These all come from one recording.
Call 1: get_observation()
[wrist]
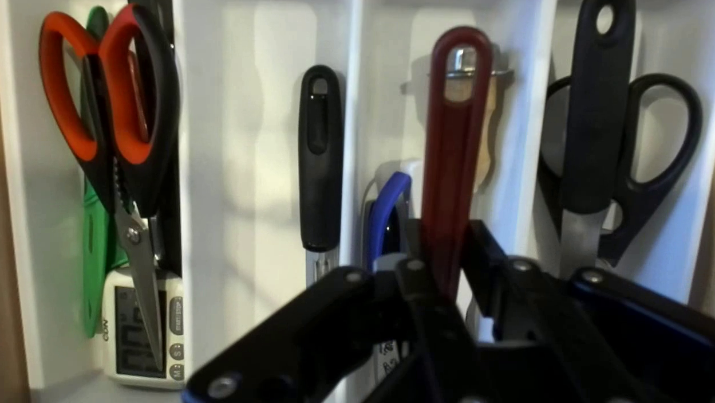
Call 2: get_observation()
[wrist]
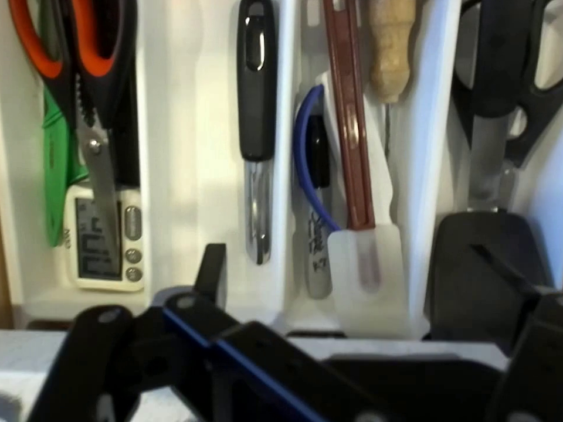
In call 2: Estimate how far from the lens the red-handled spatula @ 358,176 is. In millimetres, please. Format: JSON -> {"result_mm": 294}
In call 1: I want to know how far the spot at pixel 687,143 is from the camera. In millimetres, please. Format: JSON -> {"result_mm": 222}
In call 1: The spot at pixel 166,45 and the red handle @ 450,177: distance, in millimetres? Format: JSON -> {"result_mm": 160}
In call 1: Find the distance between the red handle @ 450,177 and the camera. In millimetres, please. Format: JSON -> {"result_mm": 149}
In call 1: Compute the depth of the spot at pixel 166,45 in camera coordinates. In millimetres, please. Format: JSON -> {"result_mm": 212}
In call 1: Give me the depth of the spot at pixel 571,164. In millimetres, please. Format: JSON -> {"result_mm": 228}
